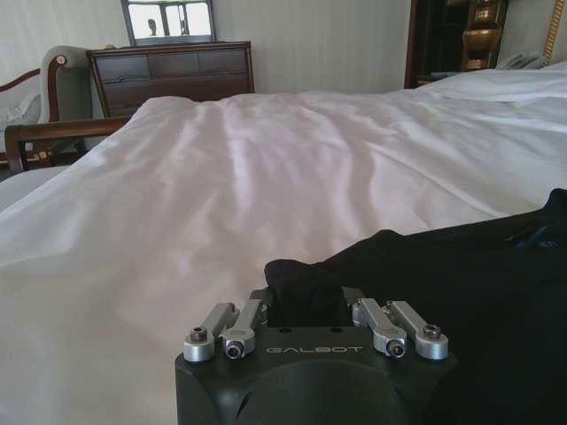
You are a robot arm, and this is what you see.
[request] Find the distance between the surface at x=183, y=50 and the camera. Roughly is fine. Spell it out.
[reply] one hundred inches
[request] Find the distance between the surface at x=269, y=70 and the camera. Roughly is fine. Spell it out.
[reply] one hundred twenty-five inches
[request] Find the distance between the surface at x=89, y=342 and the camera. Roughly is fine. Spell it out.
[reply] seven inches
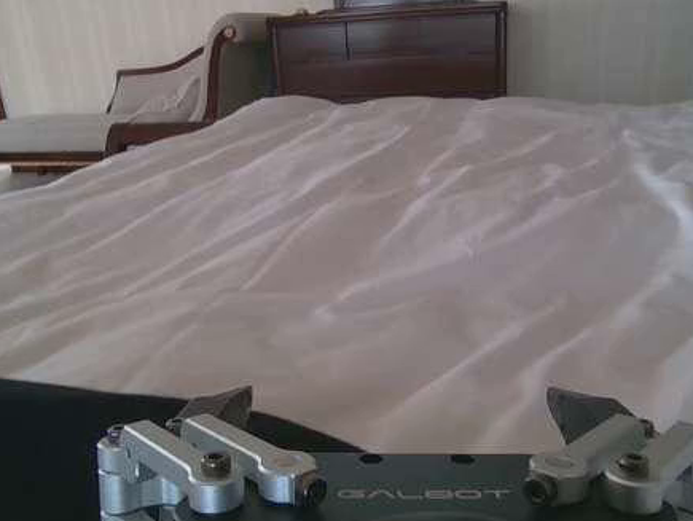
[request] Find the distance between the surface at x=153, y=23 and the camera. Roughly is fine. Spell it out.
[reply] one hundred forty-six inches
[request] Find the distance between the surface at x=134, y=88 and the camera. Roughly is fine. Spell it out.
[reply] one hundred forty-five inches
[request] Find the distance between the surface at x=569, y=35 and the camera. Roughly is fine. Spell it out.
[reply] one hundred twenty-four inches
